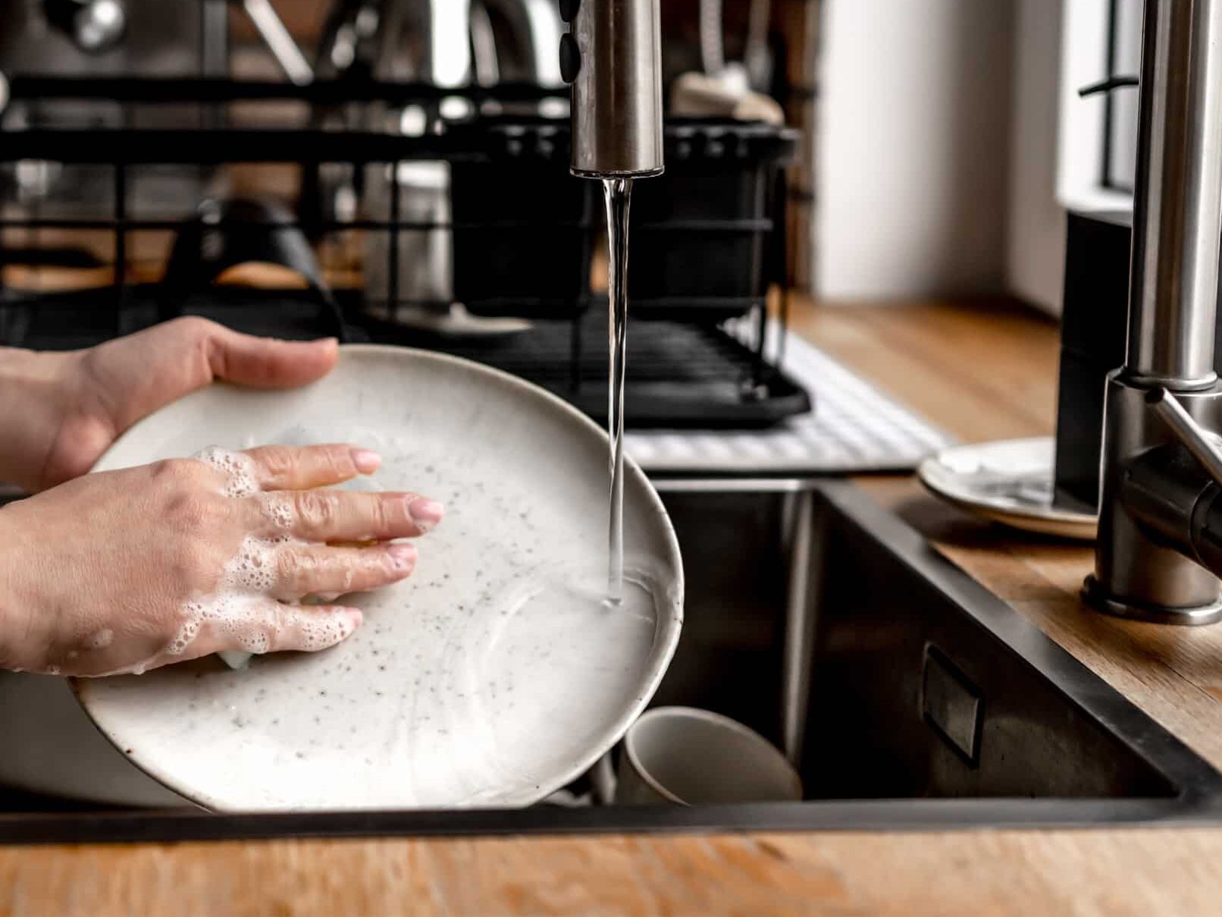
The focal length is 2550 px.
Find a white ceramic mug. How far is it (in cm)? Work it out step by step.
Location: (700, 761)
Opposite edges: (625, 754), (796, 774)
Size in the image = √((796 − 625)² + (774 − 754)²) = 172 px
Real size ≈ 7.5 cm
Depth = focal length × real size ÷ size in the image = 2550 × 7.5 ÷ 172 = 111.2 cm
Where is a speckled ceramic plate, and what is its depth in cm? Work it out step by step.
Location: (439, 634)
Opposite edges: (141, 767), (643, 479)
Size in the image = √((643 − 141)² + (767 − 479)²) = 579 px
Real size ≈ 23.3 cm
Depth = focal length × real size ÷ size in the image = 2550 × 23.3 ÷ 579 = 102.6 cm
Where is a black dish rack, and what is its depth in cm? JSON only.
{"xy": [360, 230], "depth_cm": 132.2}
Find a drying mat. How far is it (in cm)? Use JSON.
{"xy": [750, 452], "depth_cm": 122.5}
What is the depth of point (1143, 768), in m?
0.902
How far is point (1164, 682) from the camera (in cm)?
96.4
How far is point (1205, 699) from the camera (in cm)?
95.0
